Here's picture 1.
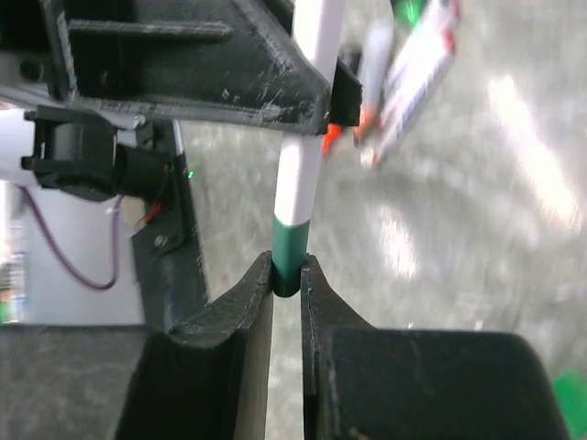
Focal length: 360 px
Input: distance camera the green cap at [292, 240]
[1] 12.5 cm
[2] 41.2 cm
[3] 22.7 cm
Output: [1]
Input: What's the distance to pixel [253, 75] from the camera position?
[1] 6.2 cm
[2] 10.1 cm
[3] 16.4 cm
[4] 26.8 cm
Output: [2]
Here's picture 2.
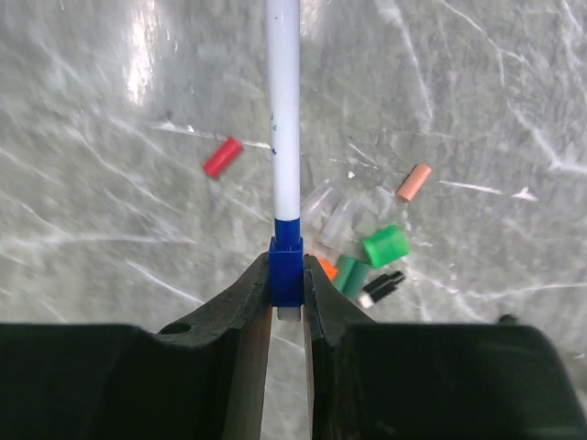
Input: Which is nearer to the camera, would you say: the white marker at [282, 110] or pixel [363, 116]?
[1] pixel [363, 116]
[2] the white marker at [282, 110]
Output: [2]
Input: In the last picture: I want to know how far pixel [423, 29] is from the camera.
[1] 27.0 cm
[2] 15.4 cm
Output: [1]
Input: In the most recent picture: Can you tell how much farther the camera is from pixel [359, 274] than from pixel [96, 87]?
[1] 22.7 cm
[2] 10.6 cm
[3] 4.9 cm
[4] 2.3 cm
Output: [3]
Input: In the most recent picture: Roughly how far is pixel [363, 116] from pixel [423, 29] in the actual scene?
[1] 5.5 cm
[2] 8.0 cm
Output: [2]
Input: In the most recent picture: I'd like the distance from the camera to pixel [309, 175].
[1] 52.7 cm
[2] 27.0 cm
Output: [2]
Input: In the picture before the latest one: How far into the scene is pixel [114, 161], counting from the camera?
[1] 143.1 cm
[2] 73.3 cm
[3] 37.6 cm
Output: [3]
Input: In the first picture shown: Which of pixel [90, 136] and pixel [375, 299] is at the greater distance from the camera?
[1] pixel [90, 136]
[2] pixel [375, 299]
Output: [1]
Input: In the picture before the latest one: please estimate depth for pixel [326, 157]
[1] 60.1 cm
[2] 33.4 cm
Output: [2]
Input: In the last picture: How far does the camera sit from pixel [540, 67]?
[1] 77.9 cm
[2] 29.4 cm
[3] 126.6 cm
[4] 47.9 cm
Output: [2]
